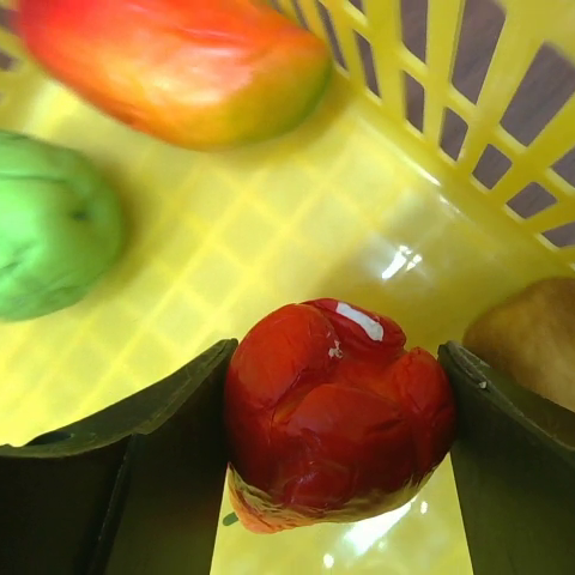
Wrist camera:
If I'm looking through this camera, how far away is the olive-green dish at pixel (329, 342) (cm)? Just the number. No olive-green dish in this image
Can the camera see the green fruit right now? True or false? True
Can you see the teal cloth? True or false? False
